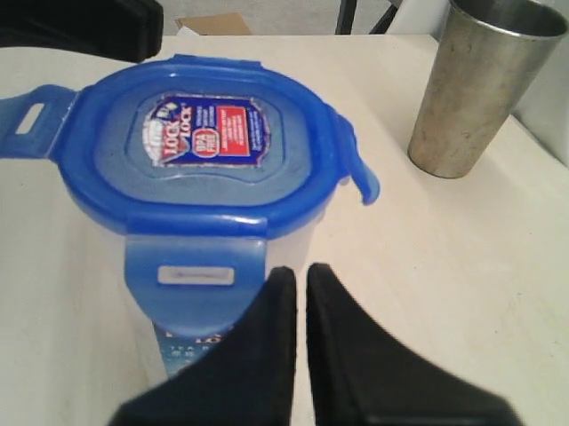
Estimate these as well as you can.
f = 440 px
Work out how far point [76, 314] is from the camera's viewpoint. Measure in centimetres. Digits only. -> 27.3
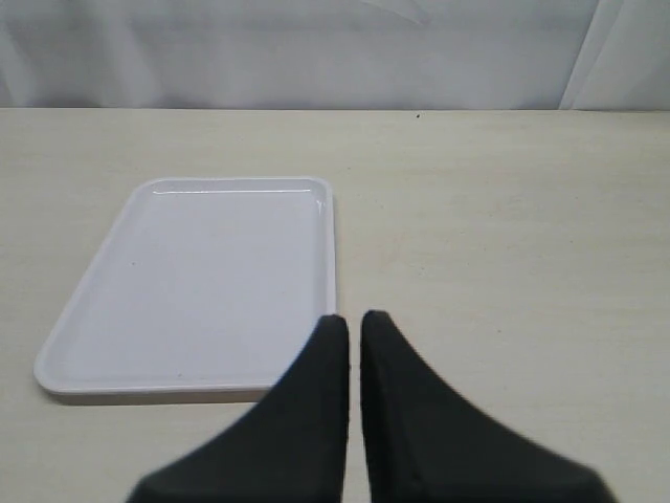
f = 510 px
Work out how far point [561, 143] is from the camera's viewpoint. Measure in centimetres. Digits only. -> 64.0
